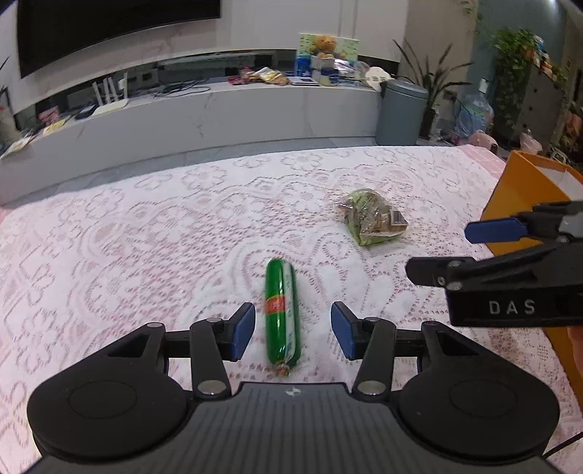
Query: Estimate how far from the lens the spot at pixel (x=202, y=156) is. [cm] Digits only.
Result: 124.4
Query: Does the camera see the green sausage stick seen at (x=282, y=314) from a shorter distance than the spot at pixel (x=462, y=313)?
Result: no
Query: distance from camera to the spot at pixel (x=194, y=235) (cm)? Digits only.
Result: 25.2
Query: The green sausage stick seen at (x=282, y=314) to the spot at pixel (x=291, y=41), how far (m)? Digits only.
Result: 1.571
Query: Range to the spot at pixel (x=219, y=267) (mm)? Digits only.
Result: 223
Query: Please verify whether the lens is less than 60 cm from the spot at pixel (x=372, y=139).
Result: no
